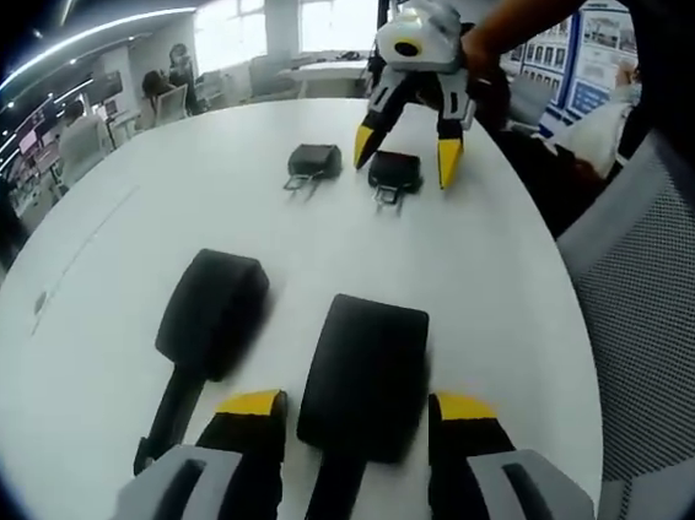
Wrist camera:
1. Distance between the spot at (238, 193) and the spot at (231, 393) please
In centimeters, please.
20.6 cm
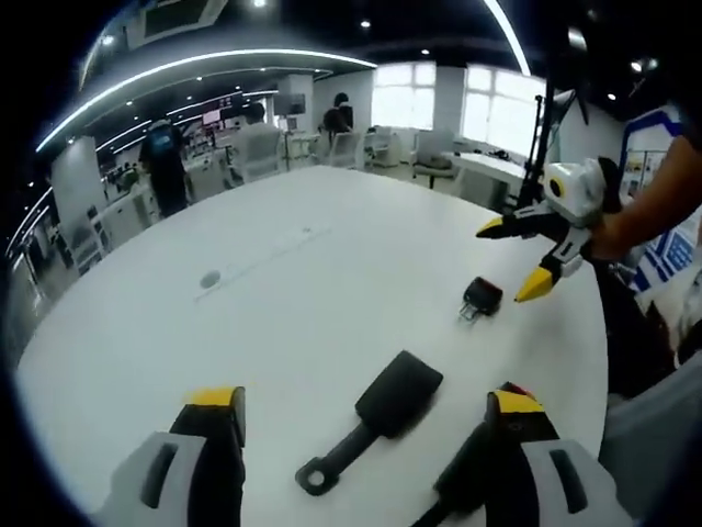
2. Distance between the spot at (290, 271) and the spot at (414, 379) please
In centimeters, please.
24.6 cm
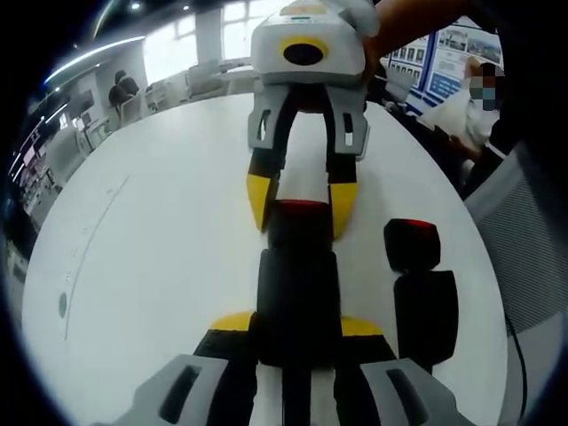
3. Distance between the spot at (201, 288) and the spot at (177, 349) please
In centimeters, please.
5.5 cm
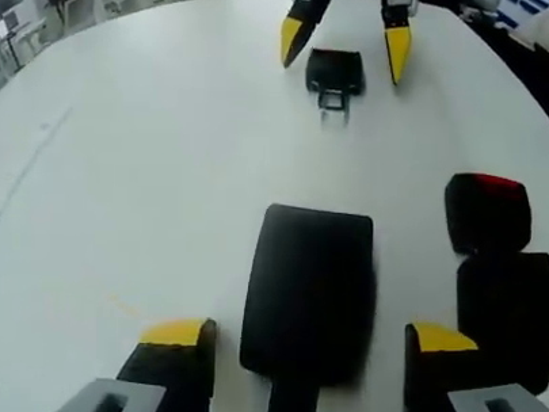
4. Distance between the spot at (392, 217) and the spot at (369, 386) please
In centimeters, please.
9.4 cm
